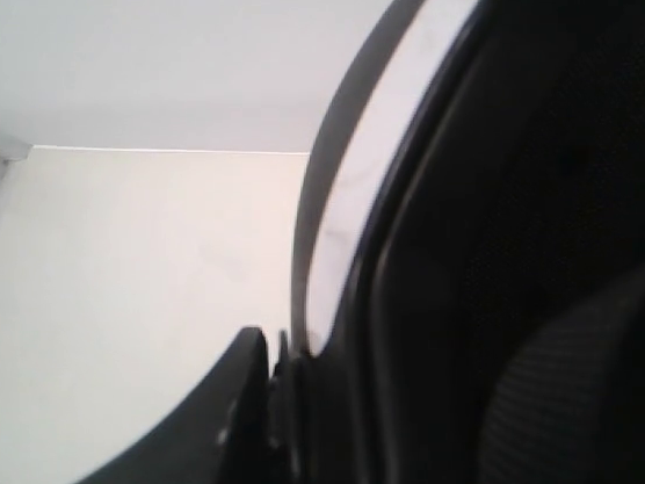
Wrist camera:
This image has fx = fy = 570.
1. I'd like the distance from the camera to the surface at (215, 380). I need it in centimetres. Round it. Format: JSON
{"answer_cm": 9}
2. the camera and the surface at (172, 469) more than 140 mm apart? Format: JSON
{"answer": false}
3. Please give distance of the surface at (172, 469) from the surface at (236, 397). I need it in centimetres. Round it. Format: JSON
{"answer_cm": 2}
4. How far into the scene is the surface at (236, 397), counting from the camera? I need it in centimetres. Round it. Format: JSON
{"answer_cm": 9}
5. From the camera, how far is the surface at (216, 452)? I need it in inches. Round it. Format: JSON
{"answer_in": 3}
